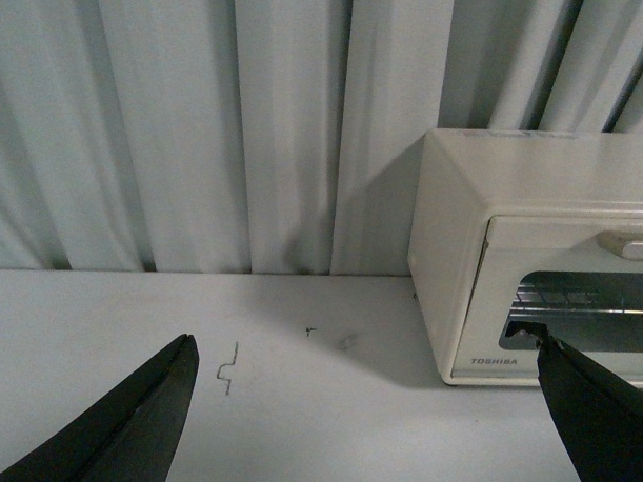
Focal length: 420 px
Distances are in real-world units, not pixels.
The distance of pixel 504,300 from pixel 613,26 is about 29.3cm.
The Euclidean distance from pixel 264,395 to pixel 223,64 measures 33.4cm.
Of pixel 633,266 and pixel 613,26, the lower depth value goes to pixel 633,266.
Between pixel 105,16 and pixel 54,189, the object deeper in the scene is pixel 54,189.
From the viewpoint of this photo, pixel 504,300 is 34.1cm away.
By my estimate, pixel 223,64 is 43.2cm from the camera.
